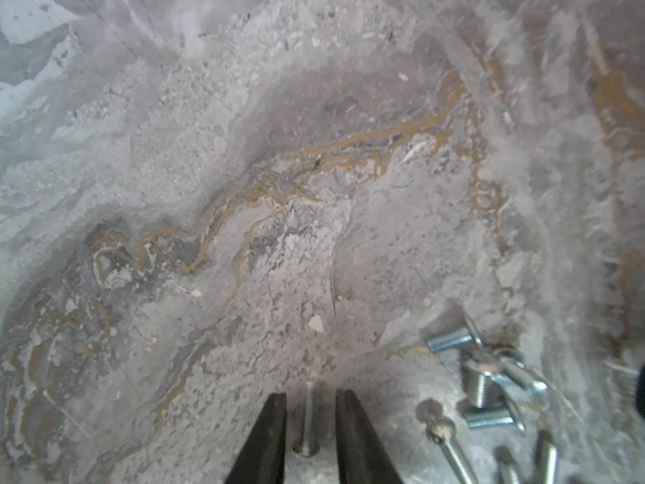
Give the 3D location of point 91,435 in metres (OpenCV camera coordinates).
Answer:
(-0.088, 0.069, 0.098)

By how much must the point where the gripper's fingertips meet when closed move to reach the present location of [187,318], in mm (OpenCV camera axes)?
(-45, -26, 1)

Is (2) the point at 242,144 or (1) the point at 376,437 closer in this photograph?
(1) the point at 376,437

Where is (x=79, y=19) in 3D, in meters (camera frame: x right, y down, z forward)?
(-0.090, -0.077, 0.098)

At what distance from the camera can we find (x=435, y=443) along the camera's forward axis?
0.090 metres

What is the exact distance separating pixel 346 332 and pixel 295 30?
0.322 ft

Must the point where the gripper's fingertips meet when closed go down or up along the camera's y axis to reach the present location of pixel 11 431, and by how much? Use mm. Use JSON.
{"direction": "down", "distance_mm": 17}

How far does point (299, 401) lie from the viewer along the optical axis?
9.3cm

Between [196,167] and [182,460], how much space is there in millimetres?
100

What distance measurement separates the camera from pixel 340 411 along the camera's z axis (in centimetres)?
8.3

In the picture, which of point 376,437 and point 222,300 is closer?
point 376,437

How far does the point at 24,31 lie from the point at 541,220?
19.5cm

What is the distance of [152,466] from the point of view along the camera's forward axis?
96 millimetres

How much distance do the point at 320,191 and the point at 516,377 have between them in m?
0.084

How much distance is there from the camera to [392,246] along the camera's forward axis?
0.301 ft

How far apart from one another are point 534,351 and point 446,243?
1.67 inches

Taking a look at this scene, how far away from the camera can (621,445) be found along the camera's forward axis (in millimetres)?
88

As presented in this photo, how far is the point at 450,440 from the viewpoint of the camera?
9.0cm

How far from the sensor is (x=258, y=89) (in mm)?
94

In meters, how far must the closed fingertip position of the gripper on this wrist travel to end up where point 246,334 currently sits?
0.031

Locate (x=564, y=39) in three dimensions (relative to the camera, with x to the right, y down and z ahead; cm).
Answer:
(7.5, -5.9, 8.8)

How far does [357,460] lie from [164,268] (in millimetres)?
83

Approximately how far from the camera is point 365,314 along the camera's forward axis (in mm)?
92

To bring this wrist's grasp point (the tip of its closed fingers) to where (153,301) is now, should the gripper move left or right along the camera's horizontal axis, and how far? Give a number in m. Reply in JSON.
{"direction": "left", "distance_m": 0.058}
